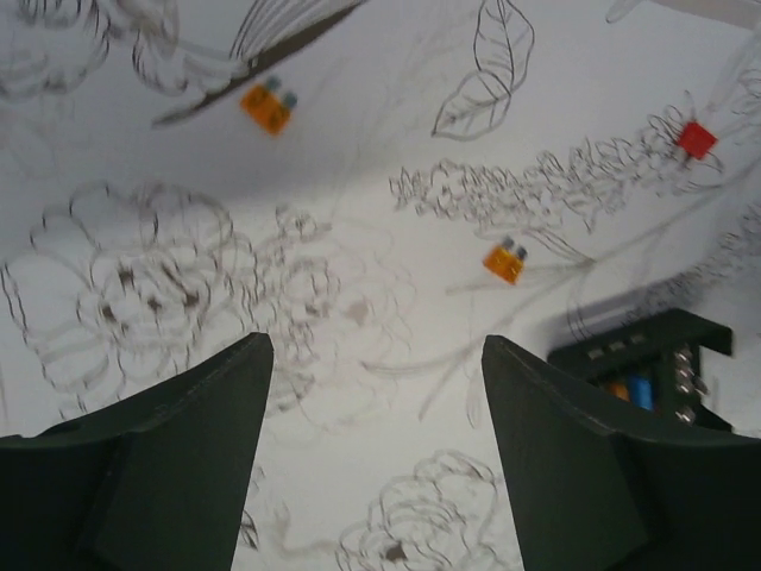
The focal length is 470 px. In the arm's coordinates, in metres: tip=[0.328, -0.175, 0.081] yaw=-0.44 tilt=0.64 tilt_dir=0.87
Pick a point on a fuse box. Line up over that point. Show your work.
Fuse box: pixel (642, 363)
Going straight down, the gripper lands at: (337, 283)
Error right in the image ~ 0.155 m
Error up in the image ~ -0.044 m
Image right, in the arm's axes = (cos(yaw), sin(yaw)) = (cos(-0.44), sin(-0.44)) = (0.905, -0.426)
Image up, in the arm's axes = (-sin(yaw), cos(yaw)) = (0.426, 0.905)
Move = error right * image right + error up * image up = 0.155 * (0.905, -0.426) + (-0.044) * (0.426, 0.905) = (0.122, -0.106) m
Goal = tip + move = (0.328, -0.175) + (0.122, -0.106) = (0.450, -0.281) m
Distance to move = sqrt(0.122**2 + (-0.106)**2) = 0.162 m
Lined up before moving (within 0.02 m)? 0.162 >= 0.02, so no
